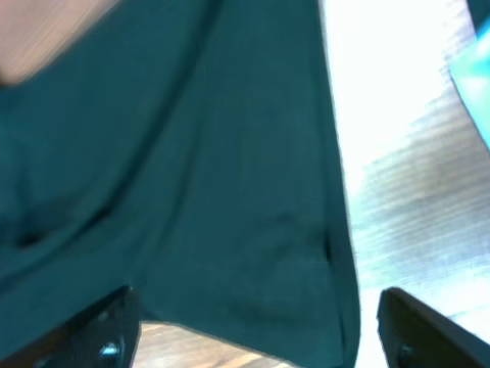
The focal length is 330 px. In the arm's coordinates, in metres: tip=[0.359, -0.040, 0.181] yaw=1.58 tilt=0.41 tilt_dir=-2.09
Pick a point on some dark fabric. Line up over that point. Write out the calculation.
Dark fabric: at (149, 159)
Spot straight below the gripper: (341, 178)
Gap right in the image ≈ -0.189 m
Gap up in the image ≈ 0.003 m
Image right, in the arm's axes = (cos(yaw), sin(yaw)) = (cos(1.58), sin(1.58)) = (-0.009, 1.000)
Image up, in the arm's axes = (-sin(yaw), cos(yaw)) = (-1.000, -0.009)
Move = gap right × image right + gap up × image up = -0.189 × (-0.009, 1.000) + 0.003 × (-1.000, -0.009) = (-0.001, -0.189) m
Target = tip + move = (0.359, -0.040) + (-0.001, -0.189) = (0.358, -0.229) m
Length of the move = √((-0.001)² + (-0.189)²) = 0.189 m
Lined up already (within 0.02 m)? 0.189 ≥ 0.02, so no
